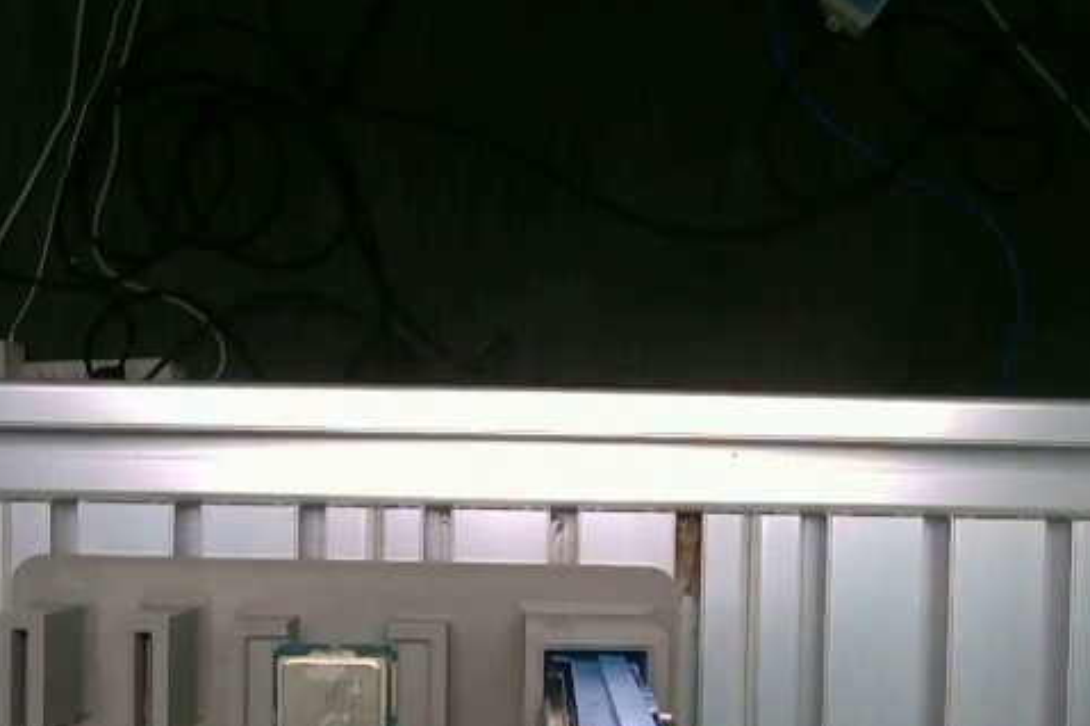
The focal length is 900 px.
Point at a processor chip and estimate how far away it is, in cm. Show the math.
Location: (333, 690)
Edge pixels: (276, 706), (394, 706)
Size in pixels = 394 - 276 = 118 px
Actual size ≈ 3.5 cm
Depth = focal length · actual size / size in pixels = 900 · 3.5 / 118 = 26.7 cm
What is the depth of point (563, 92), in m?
1.102
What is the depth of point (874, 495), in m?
0.287
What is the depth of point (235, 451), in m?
0.286
